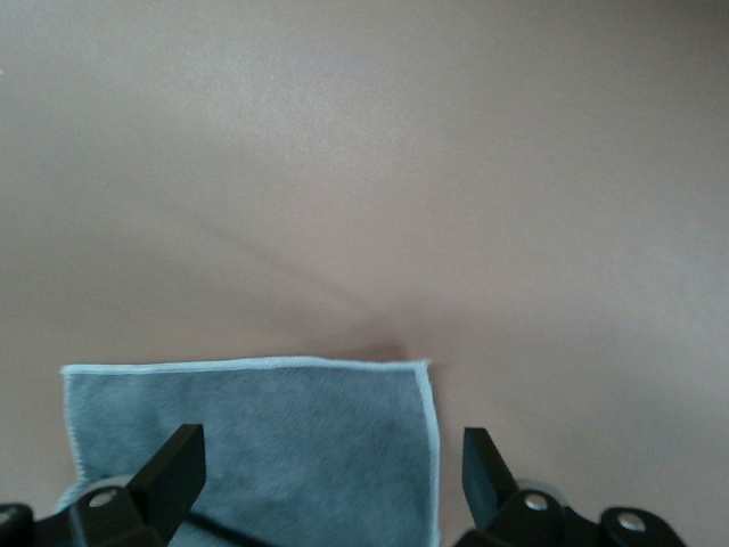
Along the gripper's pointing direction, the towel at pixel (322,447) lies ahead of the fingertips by 0.088 meters.
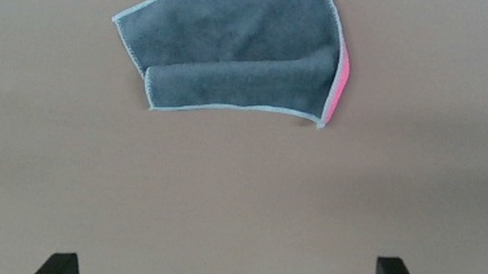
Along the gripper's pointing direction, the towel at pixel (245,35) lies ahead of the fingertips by 0.421 meters.
